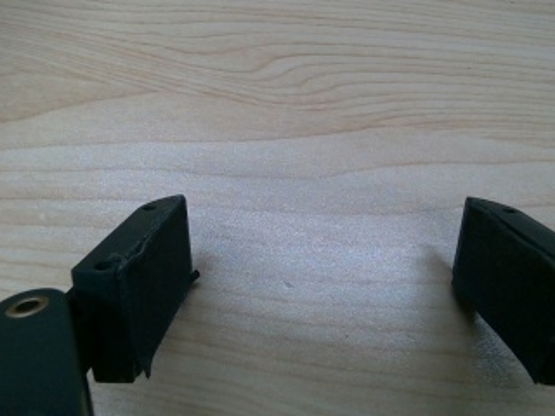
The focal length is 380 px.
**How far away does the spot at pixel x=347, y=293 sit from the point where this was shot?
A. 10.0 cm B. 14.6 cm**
A

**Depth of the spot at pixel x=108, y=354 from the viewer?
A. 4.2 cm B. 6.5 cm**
B

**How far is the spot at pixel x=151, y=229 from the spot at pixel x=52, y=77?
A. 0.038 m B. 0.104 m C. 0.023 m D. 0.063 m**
B

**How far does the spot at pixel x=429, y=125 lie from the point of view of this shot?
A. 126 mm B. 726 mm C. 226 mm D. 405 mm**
A

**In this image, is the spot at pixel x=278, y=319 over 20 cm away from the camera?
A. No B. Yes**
A

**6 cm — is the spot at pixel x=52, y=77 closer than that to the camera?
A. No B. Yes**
A

